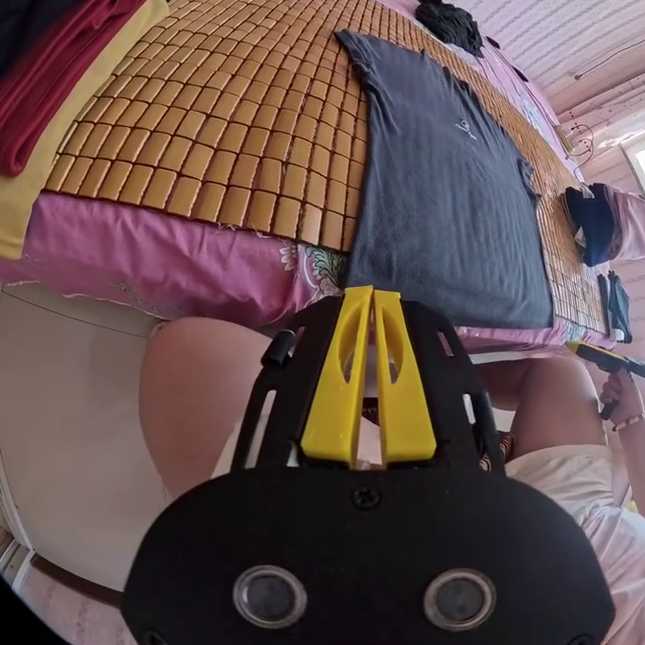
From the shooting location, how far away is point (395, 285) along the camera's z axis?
0.814 ft

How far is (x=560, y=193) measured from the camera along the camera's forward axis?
549 mm

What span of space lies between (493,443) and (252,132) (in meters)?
0.282

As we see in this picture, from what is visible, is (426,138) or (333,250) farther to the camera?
(426,138)

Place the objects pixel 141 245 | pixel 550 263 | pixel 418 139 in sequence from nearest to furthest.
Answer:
pixel 141 245, pixel 418 139, pixel 550 263

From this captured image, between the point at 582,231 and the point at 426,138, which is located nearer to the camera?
the point at 426,138

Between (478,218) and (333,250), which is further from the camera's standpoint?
(478,218)

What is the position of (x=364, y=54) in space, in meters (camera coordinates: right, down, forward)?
(0.041, -0.405, 0.271)

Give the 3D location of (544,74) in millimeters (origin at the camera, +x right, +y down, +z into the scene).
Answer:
(1425, -1674, 834)

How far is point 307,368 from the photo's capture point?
84 millimetres

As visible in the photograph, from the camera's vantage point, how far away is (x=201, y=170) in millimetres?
192

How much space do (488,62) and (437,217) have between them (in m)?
1.034

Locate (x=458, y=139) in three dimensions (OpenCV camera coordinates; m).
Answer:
(0.217, -0.303, 0.333)

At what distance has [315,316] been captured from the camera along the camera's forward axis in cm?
10.3

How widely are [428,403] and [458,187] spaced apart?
35.4 cm

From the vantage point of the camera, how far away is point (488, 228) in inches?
12.55

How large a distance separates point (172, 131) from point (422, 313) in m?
0.254

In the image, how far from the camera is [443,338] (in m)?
0.092

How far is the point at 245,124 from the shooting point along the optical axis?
0.207 metres

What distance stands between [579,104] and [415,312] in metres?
2.510

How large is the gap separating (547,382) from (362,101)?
526 mm

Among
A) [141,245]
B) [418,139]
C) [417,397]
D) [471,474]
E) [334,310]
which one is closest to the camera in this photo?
[471,474]

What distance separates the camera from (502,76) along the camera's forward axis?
23.54 inches
